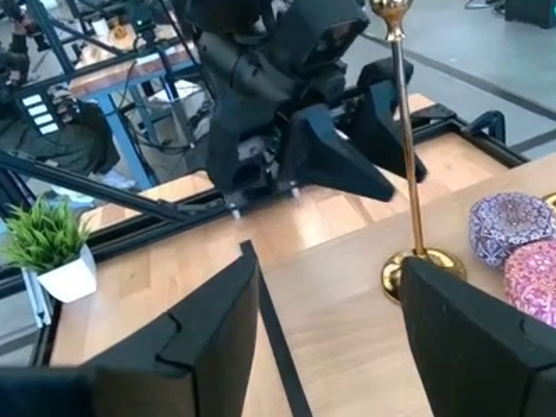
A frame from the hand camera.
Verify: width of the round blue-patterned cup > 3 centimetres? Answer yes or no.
yes
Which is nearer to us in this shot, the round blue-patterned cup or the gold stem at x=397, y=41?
the gold stem
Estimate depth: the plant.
62.6 centimetres
